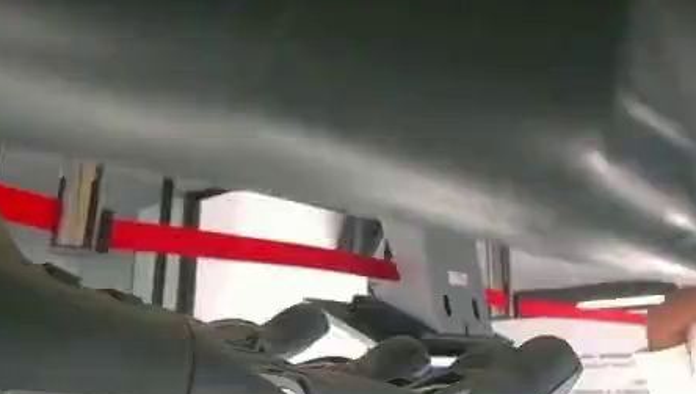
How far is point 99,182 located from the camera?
1.035 meters

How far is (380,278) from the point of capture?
152.9 centimetres

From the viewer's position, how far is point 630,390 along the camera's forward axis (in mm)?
7828

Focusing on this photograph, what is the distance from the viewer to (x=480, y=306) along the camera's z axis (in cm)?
153.7
